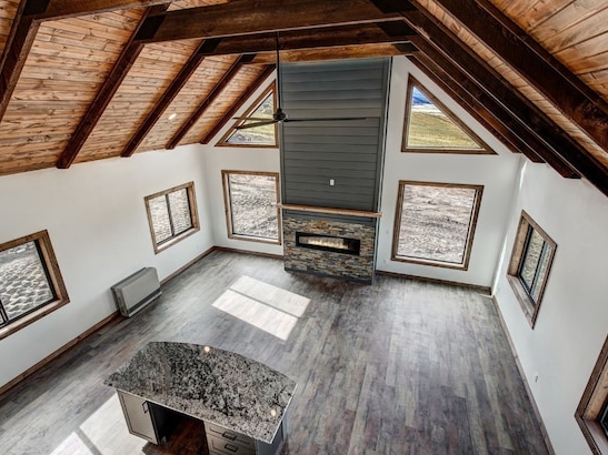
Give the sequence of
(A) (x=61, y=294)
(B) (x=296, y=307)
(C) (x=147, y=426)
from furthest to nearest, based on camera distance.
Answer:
(B) (x=296, y=307) → (A) (x=61, y=294) → (C) (x=147, y=426)

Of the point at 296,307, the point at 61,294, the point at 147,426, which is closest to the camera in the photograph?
the point at 147,426

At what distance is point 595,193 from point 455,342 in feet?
9.50

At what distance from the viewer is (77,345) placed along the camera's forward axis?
504 cm

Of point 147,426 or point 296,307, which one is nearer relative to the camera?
point 147,426

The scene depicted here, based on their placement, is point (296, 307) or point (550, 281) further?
point (296, 307)

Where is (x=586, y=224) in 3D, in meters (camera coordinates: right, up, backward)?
(2.86, 0.03, -3.37)

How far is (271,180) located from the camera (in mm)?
7442

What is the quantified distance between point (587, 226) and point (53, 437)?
20.1 ft

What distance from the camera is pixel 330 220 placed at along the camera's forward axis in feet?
21.7

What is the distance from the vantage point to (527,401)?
412 cm

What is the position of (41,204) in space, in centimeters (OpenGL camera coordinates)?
(-363, 31, -445)

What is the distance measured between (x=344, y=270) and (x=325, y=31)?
4331 mm

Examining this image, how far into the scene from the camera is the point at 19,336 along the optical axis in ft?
14.1

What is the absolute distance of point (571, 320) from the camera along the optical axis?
339 cm

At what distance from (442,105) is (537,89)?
166 inches

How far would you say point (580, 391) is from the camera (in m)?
3.05

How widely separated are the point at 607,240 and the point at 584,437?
175cm

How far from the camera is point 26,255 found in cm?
448

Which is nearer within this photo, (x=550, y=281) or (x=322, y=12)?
(x=322, y=12)

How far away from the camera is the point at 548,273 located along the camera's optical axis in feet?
13.4

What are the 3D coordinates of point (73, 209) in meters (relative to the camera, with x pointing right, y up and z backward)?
(-3.49, 0.28, -4.90)

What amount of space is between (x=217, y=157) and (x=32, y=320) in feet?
15.1
